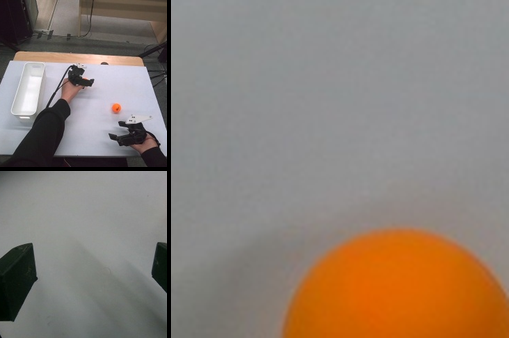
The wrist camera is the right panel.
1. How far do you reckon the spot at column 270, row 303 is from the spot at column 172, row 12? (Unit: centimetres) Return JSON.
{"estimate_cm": 9}
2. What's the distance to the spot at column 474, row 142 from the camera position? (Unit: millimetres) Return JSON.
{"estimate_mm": 149}
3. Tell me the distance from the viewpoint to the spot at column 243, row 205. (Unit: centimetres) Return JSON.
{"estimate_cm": 13}
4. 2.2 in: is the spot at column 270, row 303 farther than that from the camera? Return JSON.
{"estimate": true}
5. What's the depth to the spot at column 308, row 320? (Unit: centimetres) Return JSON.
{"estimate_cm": 9}
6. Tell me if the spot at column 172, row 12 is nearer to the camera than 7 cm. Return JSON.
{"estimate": false}
